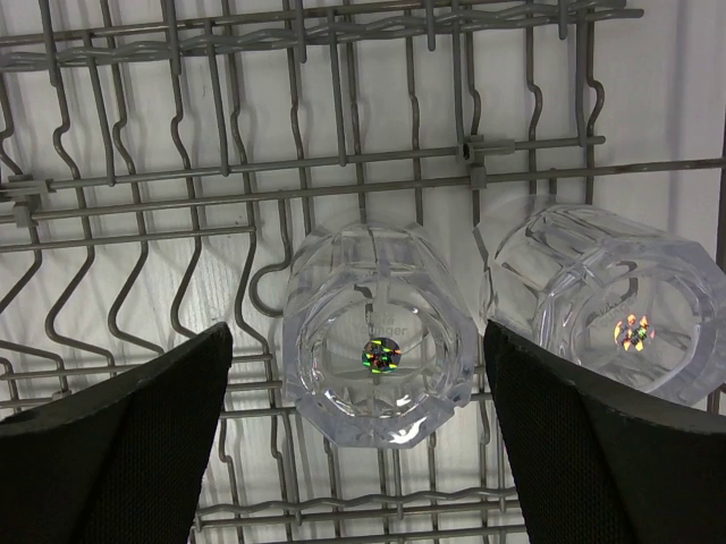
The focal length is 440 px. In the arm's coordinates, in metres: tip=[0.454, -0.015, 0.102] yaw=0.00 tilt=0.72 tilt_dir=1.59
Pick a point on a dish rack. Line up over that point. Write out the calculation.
Dish rack: pixel (132, 252)
Going straight down, the gripper lands at: (359, 289)
Error right in the picture ≈ -0.120 m
Error up in the picture ≈ 0.021 m
Picture right, in the arm's axes = (cos(yaw), sin(yaw)) = (cos(0.00), sin(0.00)) = (1.000, 0.000)
Picture up, in the arm's axes = (-sin(yaw), cos(yaw)) = (0.000, 1.000)
Move = error right × picture right + error up × picture up = -0.120 × (1.000, 0.000) + 0.021 × (0.000, 1.000) = (-0.120, 0.021) m
Target = tip + move = (0.454, -0.015) + (-0.120, 0.021) = (0.334, 0.006) m
Distance to move = √((-0.120)² + 0.021²) = 0.122 m
Lined up before moving (within 0.02 m)? 0.122 ≥ 0.02, so no
